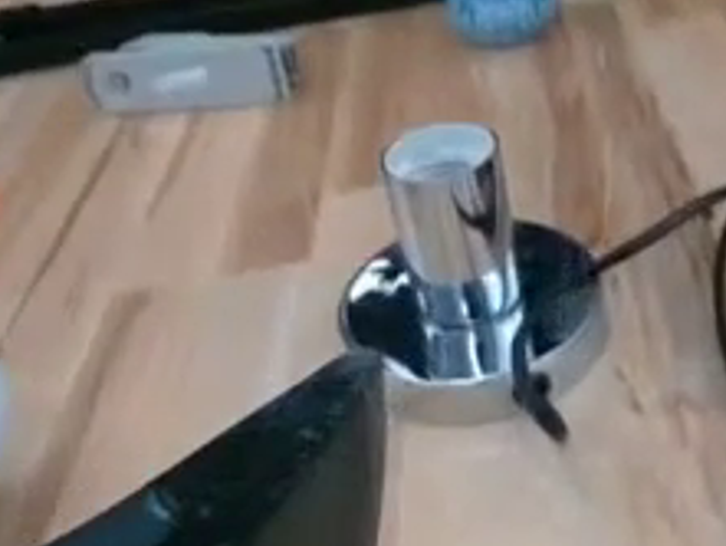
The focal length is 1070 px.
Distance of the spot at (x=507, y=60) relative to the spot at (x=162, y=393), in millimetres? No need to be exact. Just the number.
279
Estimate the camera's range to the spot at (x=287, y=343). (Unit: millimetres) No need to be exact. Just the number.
413
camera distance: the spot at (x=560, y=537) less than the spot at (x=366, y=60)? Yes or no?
yes
